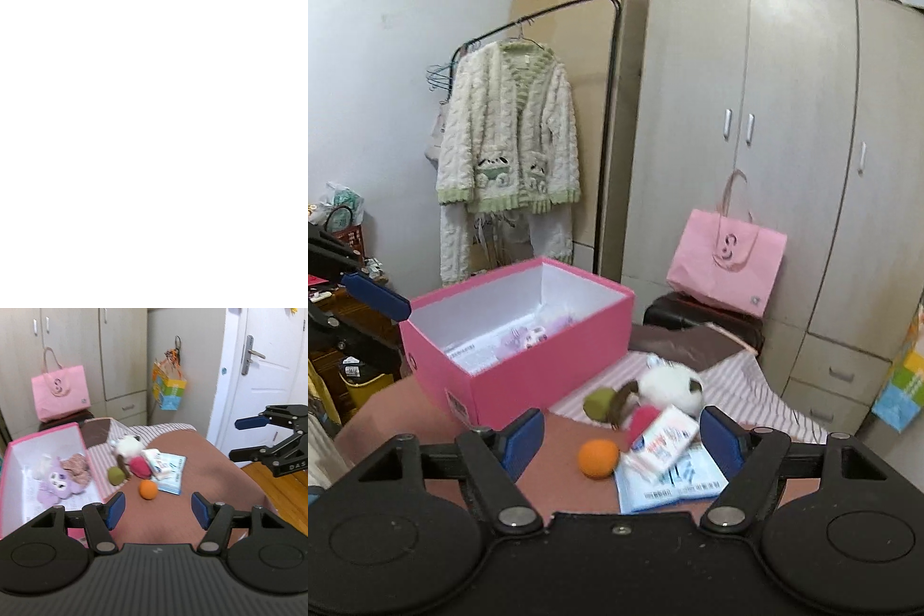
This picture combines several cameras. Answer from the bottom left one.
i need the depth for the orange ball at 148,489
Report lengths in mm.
376 millimetres.

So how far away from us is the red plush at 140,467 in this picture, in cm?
42.3 centimetres.

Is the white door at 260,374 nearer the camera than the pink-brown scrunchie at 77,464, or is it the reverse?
The pink-brown scrunchie.

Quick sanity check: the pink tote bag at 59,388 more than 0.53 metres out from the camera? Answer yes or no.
Yes.

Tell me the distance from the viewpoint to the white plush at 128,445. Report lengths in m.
0.438 metres.

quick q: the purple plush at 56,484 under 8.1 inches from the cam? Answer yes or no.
No.

